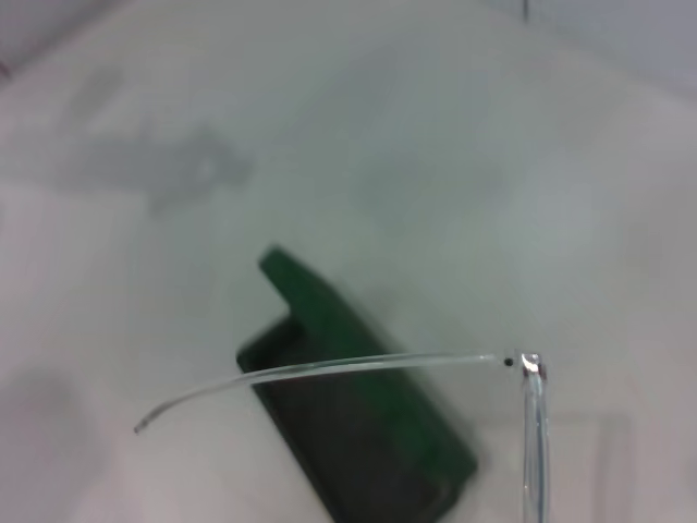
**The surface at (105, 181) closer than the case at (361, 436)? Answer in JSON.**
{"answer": false}

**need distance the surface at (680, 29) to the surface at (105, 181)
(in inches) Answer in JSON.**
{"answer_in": 18.8}

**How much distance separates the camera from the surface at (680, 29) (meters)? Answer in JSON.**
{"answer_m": 0.407}

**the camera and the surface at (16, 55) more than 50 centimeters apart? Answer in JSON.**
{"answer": true}

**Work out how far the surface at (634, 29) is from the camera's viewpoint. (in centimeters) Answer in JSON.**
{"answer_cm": 43.8}

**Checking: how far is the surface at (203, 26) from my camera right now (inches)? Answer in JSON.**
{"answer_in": 27.9}

